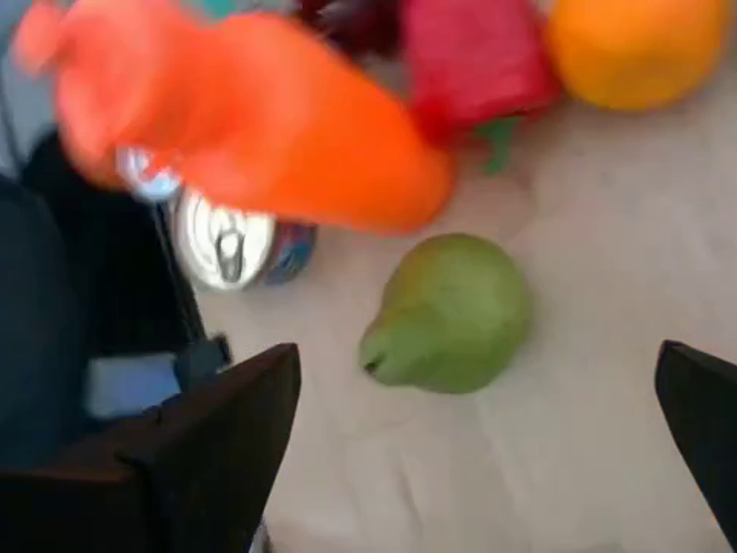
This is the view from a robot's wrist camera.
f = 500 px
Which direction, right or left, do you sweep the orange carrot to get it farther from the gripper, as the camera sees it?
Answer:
left
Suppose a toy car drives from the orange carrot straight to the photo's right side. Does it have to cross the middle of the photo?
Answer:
yes
